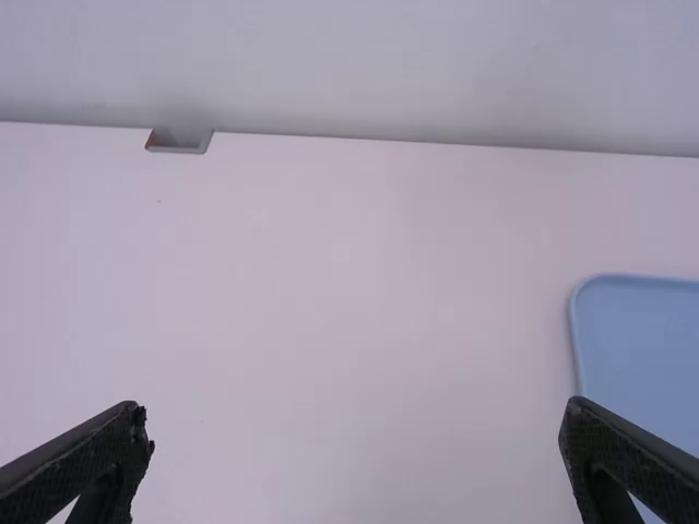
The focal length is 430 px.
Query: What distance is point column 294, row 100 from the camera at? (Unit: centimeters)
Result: 42.2
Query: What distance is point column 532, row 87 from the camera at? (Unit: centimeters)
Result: 38.0
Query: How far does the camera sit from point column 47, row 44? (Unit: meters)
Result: 0.398
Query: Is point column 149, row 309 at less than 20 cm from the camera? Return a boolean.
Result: false
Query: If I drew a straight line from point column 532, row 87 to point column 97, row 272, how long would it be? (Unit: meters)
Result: 0.409
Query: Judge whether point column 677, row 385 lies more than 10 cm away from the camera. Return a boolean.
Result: true
